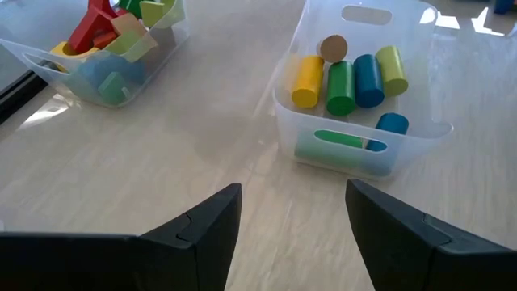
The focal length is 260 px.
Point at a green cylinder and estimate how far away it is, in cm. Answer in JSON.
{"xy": [340, 86], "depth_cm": 28.0}
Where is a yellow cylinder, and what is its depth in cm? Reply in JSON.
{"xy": [308, 84], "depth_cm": 28.5}
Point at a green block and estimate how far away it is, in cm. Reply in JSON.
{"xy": [110, 88], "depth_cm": 29.9}
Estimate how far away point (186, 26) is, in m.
0.380
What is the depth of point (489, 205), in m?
0.237
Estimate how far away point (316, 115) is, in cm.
30.0
